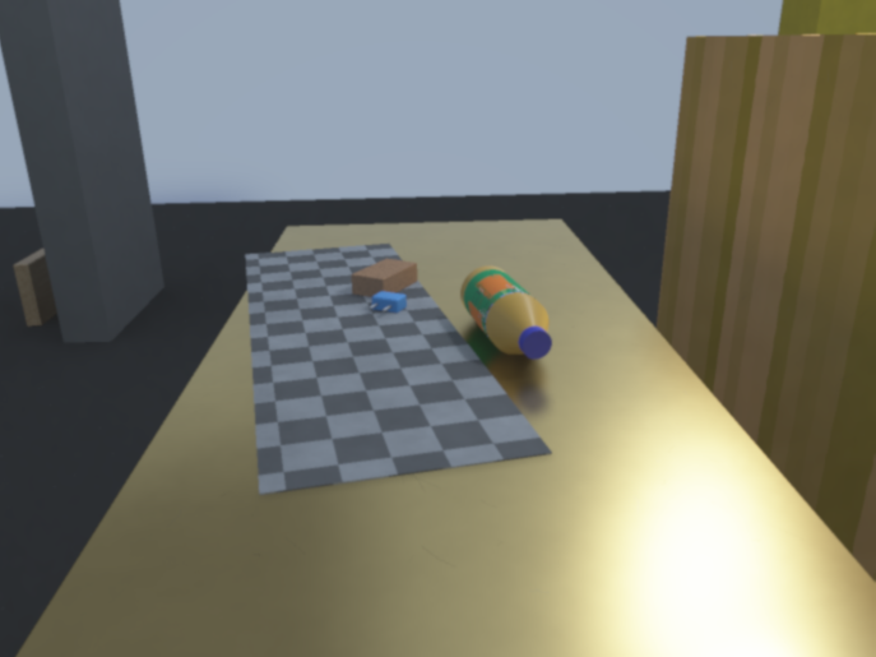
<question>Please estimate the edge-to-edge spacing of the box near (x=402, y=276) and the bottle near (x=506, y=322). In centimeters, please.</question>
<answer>12</answer>
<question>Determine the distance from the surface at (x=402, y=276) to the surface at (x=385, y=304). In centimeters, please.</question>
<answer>9</answer>
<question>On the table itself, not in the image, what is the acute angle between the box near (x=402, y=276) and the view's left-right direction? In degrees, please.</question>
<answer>61</answer>
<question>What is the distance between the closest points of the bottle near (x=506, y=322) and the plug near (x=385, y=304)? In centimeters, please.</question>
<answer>8</answer>
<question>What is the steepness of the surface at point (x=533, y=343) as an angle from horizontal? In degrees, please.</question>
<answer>90</answer>
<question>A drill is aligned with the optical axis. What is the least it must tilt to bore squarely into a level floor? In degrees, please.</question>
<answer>69</answer>
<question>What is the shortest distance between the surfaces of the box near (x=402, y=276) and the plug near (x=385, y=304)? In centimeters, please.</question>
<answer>2</answer>
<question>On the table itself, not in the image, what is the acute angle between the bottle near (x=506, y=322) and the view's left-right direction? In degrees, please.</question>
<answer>77</answer>
